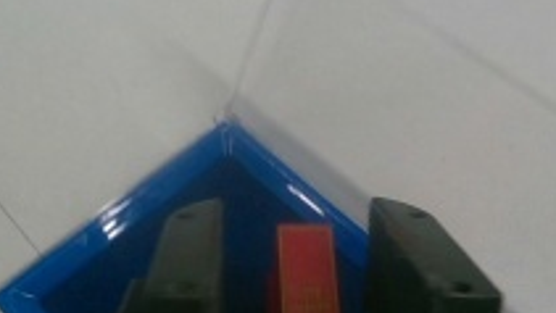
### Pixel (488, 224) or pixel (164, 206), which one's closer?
Going with pixel (164, 206).

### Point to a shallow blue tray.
(83, 277)

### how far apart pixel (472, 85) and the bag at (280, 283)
I can't tell, because I don't see any bag.

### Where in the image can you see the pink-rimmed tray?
I don't see the pink-rimmed tray anywhere in the frame.

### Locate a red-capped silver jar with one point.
The camera can't see the red-capped silver jar from here.

